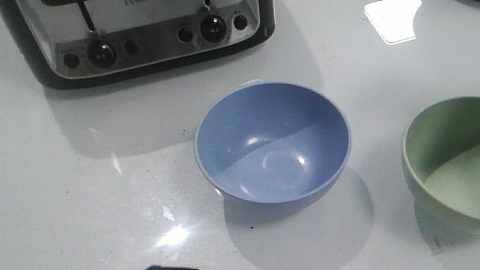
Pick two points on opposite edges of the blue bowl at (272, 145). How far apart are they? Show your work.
True size ≈ 13.2 cm
Edges: (194, 142), (349, 142)
Size in the image = 349 - 194 = 155 px
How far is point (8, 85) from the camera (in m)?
0.499
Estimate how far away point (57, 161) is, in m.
0.441
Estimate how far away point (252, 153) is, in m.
0.433
